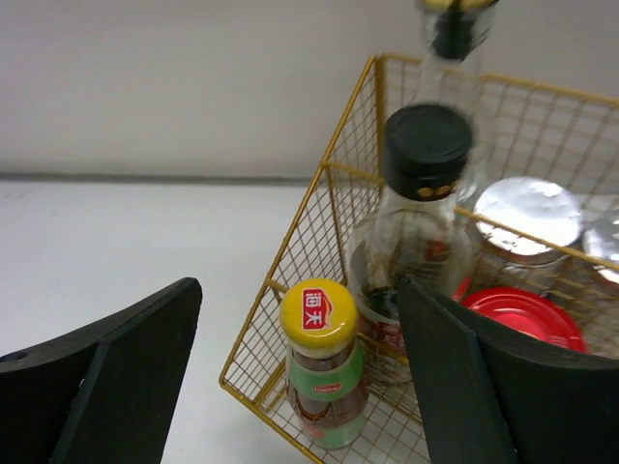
Q: distance between the spot at pixel (266, 184) and the yellow-capped bottle at (322, 382)?
Answer:
about 394 millimeters
Please tell me whether the spot at pixel (266, 184) or the spot at pixel (147, 76) is farther from the camera.
Answer:
the spot at pixel (266, 184)
Checking: how far is the yellow-capped bottle at (322, 382) from my camera right now?
Answer:
about 181 millimeters
